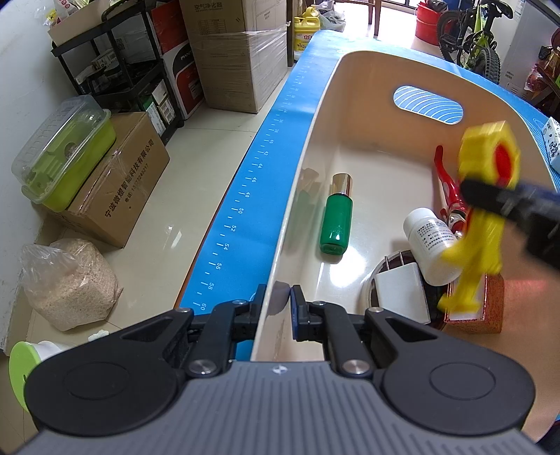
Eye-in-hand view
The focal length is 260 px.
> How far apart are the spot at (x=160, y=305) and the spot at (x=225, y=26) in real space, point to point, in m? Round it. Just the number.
0.87
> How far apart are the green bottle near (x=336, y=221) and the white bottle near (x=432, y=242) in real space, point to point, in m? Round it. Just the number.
0.08
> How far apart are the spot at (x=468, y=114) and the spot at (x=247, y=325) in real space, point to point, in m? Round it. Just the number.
0.28
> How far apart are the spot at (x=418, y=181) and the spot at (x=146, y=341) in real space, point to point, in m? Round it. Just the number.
0.27
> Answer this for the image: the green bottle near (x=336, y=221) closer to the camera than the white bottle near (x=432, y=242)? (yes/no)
No.
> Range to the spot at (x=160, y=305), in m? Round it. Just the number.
0.64
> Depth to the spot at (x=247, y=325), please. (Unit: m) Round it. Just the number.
0.09
